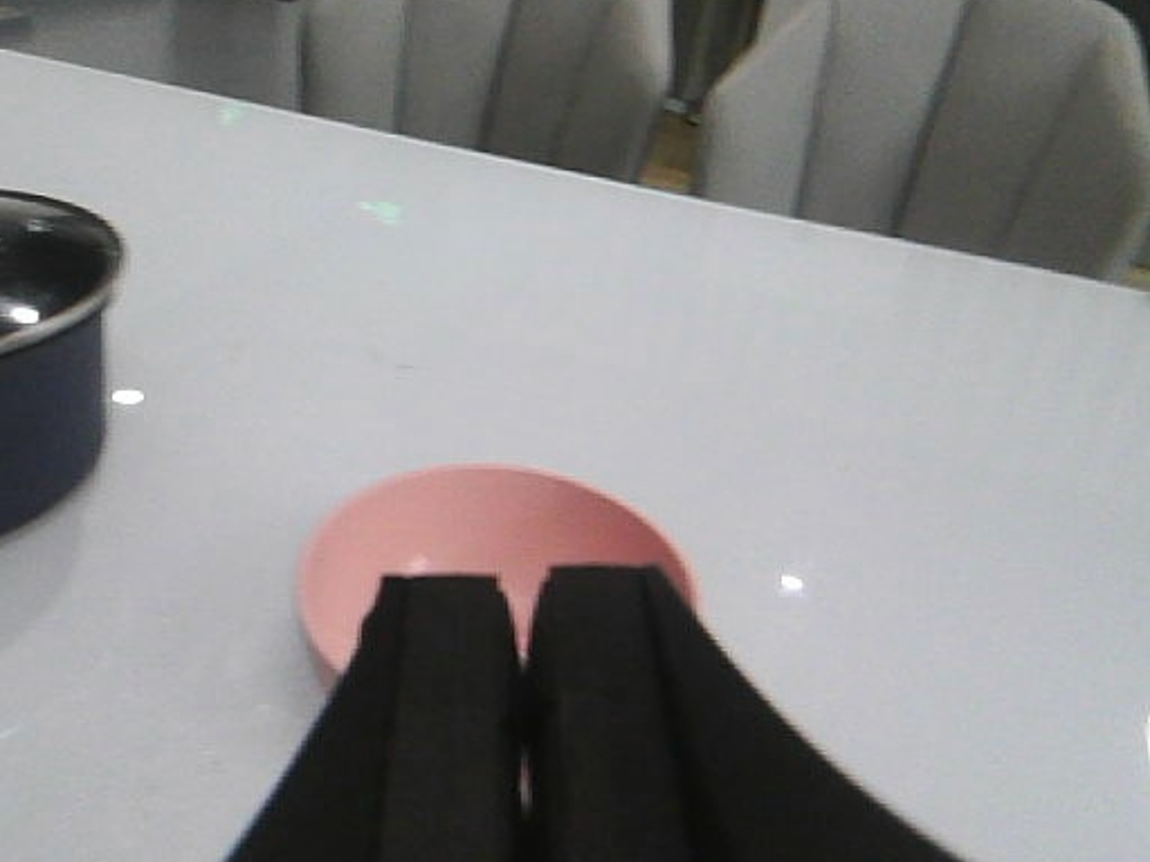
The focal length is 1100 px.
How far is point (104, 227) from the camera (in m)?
0.50
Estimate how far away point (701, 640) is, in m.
0.10
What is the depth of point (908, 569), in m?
0.50
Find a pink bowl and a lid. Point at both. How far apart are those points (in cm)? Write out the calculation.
Pink bowl: at (466, 517), depth ≈ 42.9 cm
Lid: at (12, 268), depth ≈ 44.5 cm
Difference across the image ≈ 20.7 cm
Depth difference = 44.5 - 42.9 = 1.6 cm
Distance = √(difference across the image² + depth difference²) = √(20.7² + 1.6²) = 20.8 cm
